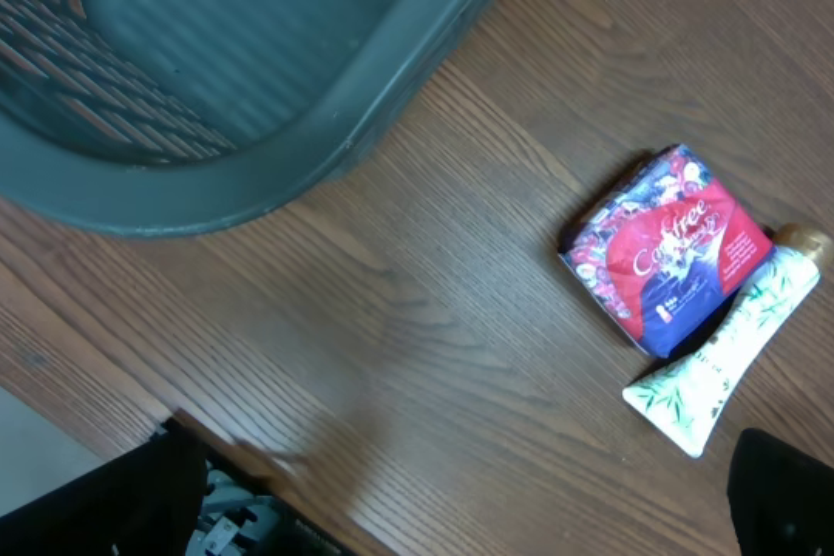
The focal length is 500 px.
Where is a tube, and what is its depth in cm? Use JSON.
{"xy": [681, 396], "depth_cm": 40.1}
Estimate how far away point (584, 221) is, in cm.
38.4
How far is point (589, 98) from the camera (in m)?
0.427
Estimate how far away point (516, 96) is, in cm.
41.9
